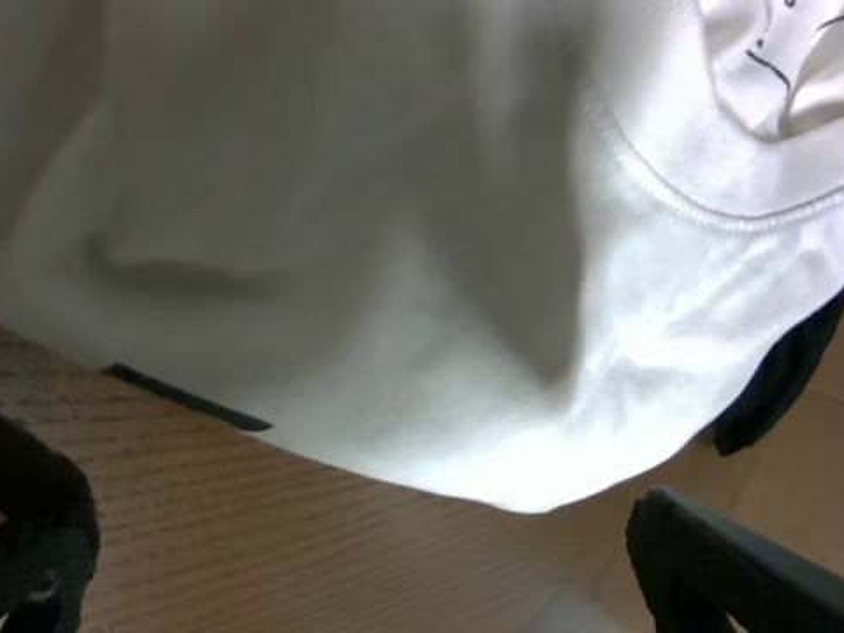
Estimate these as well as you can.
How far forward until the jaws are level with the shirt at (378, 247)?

Roughly 0.3 in ahead of the tips.

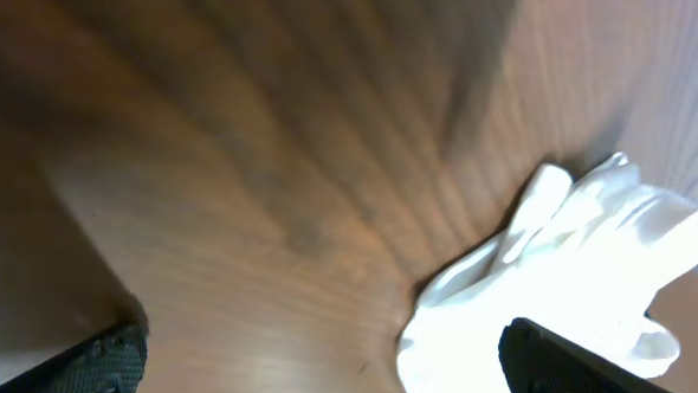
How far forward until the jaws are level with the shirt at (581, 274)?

Roughly 2.9 in ahead of the tips.

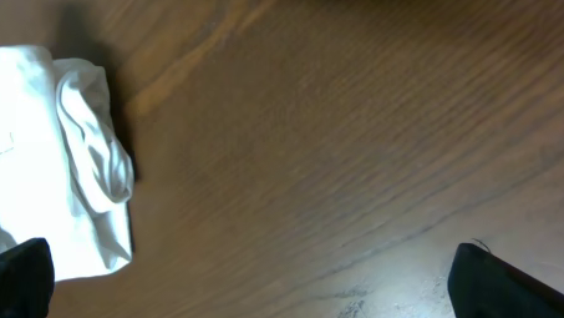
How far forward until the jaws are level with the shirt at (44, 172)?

Roughly 6.3 in ahead of the tips.

